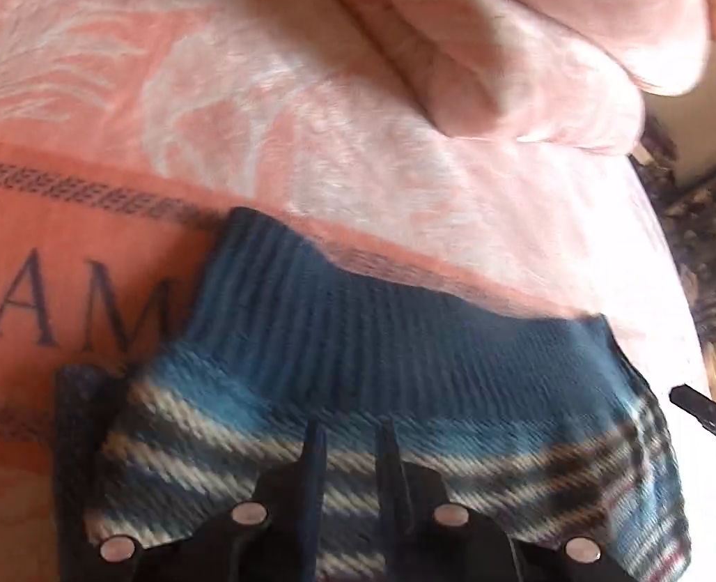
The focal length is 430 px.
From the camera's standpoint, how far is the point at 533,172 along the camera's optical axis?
449mm

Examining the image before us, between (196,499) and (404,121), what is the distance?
30.6cm

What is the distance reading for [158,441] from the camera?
0.391 ft

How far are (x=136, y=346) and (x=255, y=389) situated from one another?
5.4 cm

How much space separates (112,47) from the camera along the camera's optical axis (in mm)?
205

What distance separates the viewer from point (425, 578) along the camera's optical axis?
70 mm

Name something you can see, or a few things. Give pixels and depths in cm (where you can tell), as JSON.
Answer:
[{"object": "striped knit garment", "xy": [392, 362], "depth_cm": 19.3}, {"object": "pink blanket", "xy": [2, 83]}]

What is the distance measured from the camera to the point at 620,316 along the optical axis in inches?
17.37

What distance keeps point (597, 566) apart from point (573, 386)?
243mm

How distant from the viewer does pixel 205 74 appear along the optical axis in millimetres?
236

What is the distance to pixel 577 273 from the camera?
410 mm

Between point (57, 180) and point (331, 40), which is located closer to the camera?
point (57, 180)

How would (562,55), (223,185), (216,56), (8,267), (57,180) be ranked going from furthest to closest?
(562,55) → (216,56) → (223,185) → (57,180) → (8,267)

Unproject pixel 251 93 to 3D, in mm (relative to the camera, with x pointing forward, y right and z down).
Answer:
(250, -68, -129)

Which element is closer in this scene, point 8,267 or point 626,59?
point 8,267

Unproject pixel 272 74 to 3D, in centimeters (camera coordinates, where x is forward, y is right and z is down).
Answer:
(26.9, -5.9, -15.4)

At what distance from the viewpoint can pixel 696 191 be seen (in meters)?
1.98

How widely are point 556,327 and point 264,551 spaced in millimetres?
302
